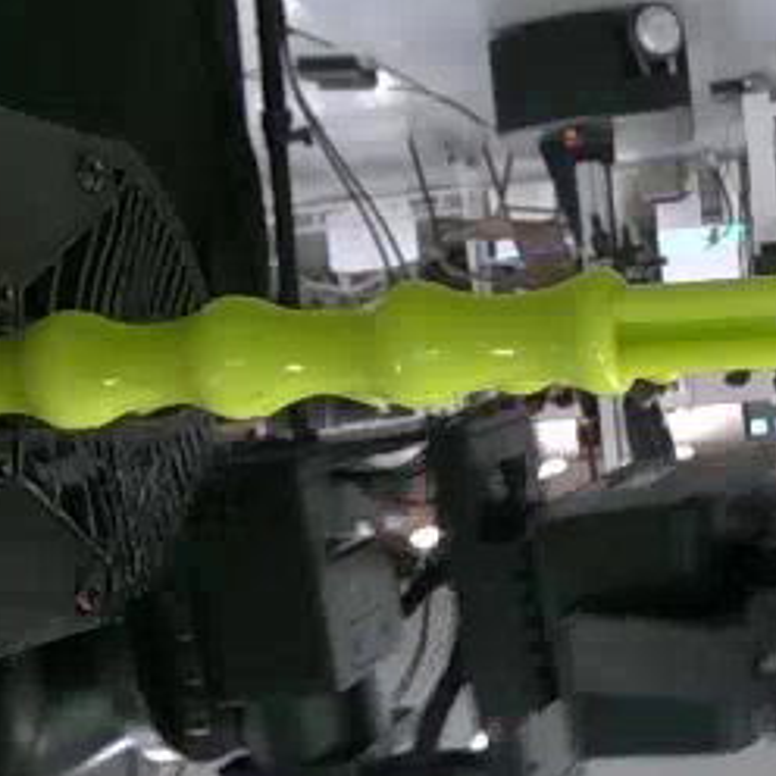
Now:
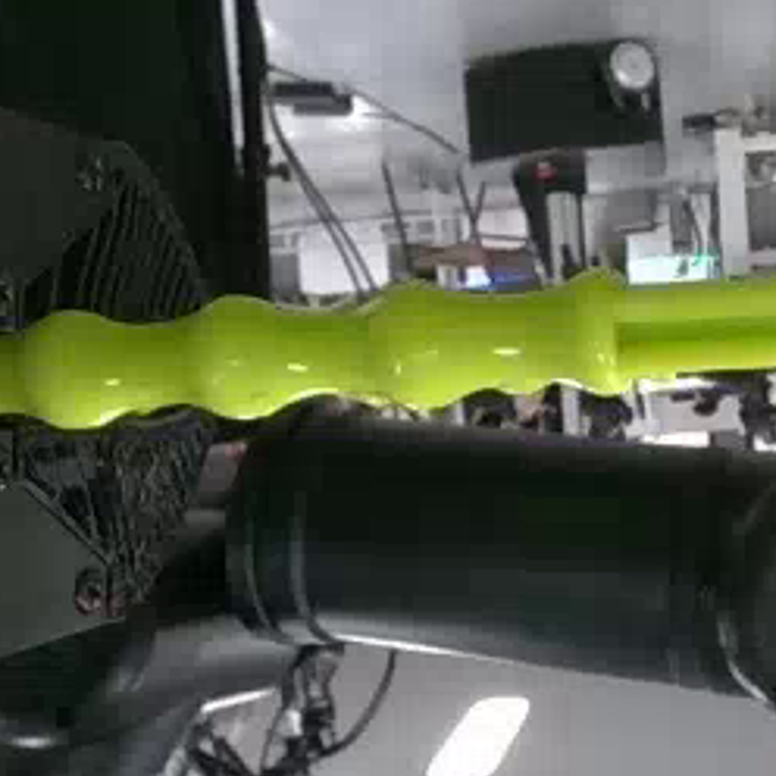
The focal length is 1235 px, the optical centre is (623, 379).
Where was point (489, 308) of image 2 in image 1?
moved
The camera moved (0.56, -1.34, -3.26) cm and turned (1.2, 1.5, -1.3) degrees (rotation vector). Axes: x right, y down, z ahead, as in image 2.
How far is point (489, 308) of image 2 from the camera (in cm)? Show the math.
Same point in image 1: it moved, so can't triangulate
Estimated depth ≈ 14.7 cm
